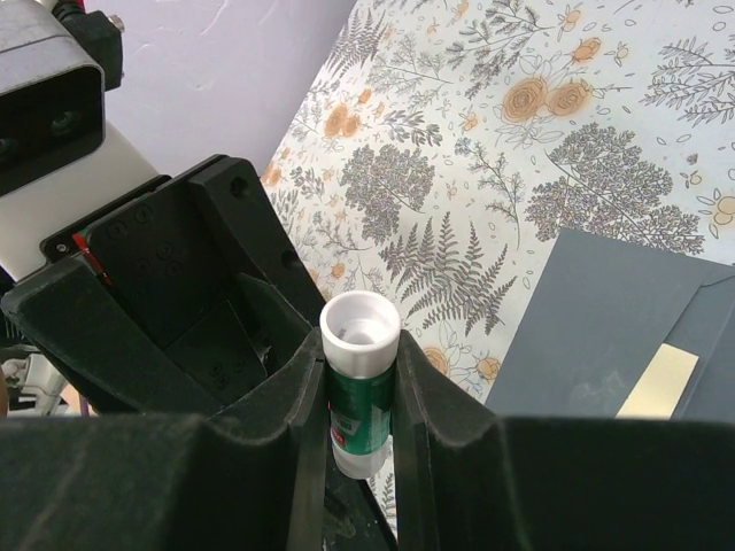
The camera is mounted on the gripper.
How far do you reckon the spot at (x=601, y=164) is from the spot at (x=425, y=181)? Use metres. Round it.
~0.16 m

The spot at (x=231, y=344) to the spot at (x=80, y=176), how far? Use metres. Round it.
~0.08 m

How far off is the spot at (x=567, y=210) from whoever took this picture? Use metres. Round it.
~0.32 m

